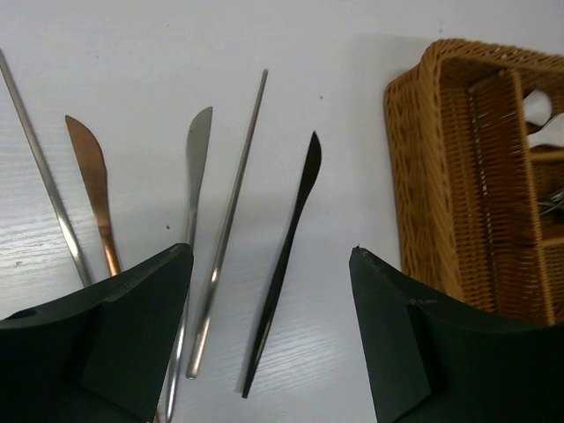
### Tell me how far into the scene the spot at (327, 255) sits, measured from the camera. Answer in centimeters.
28.8 cm

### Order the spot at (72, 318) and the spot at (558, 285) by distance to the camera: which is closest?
the spot at (72, 318)

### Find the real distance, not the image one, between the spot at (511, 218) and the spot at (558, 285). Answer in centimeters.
16.0 cm

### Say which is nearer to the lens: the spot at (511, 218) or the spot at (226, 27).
the spot at (226, 27)

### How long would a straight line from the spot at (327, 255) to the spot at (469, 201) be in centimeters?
18.2 cm

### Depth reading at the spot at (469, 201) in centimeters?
36.2 cm

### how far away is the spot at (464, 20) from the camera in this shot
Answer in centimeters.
39.1 cm

